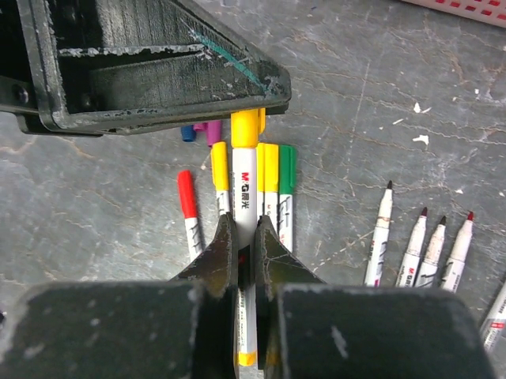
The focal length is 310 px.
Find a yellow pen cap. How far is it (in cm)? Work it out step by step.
Location: (271, 149)
Edge pixels: (271, 144), (271, 191)
Apparent size = 191 - 144 = 47 px
True size ≈ 3.8 cm
Distance from the camera = focal length · true size / apparent size = 310 · 3.8 / 47 = 25.1 cm
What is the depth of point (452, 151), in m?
0.226
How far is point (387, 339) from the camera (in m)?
0.031
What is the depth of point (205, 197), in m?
0.269
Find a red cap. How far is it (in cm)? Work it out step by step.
Location: (185, 185)
Edge pixels: (182, 170), (190, 217)
Apparent size = √((190 - 182)² + (217 - 170)²) = 48 px
True size ≈ 4.1 cm
Distance from the camera = focal length · true size / apparent size = 310 · 4.1 / 48 = 26.5 cm
